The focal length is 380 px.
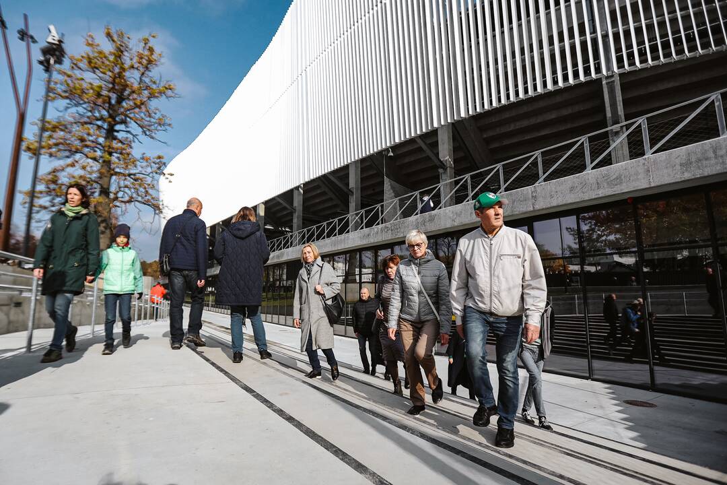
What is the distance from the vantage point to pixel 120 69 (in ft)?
46.5

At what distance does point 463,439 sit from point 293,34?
2483cm

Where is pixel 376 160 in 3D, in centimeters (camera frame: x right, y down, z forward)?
(63, -395, 1817)

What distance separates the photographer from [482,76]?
12.2m

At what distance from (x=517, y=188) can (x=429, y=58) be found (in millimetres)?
6951

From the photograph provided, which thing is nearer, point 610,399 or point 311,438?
point 311,438

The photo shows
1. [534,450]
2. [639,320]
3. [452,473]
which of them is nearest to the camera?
[452,473]

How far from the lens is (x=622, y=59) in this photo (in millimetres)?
10852

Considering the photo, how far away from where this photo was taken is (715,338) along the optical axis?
626cm

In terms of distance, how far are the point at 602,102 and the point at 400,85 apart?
24.4 ft

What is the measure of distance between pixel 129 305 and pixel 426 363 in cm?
452

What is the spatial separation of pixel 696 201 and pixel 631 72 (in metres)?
8.24

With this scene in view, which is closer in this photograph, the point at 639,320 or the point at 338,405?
the point at 338,405

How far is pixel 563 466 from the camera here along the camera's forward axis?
8.11ft

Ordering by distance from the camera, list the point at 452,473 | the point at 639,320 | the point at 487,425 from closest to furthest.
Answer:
1. the point at 452,473
2. the point at 487,425
3. the point at 639,320

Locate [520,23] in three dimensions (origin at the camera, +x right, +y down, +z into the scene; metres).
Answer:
(5.14, -7.17, 12.35)

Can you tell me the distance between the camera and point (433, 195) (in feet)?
46.1

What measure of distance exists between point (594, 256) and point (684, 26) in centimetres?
704

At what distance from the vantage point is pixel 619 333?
7.38 metres

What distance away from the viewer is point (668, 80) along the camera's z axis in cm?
1261

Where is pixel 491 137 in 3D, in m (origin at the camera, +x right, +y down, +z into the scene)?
(5.61, -4.61, 16.56)

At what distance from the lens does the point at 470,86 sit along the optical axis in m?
12.6

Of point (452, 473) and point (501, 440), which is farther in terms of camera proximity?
point (501, 440)
